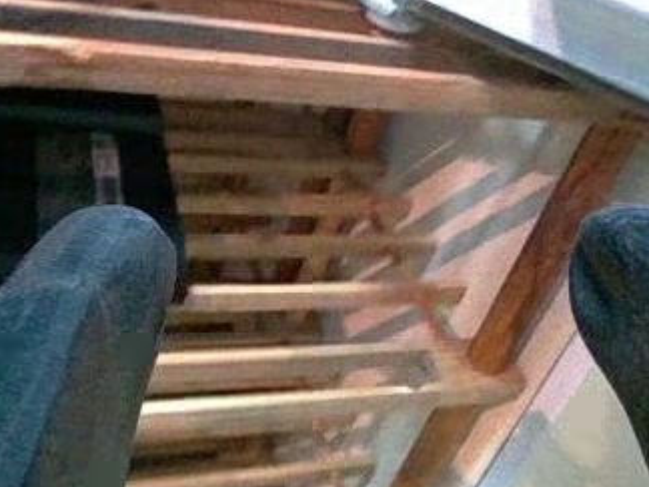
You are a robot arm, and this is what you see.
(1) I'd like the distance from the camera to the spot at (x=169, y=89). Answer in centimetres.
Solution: 27.1
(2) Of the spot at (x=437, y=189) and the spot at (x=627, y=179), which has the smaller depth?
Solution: spot at (x=627, y=179)
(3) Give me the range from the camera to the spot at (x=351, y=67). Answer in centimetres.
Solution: 29.5
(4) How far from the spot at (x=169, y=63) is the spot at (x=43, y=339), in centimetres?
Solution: 21.2
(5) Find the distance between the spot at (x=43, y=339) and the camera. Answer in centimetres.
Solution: 6.8
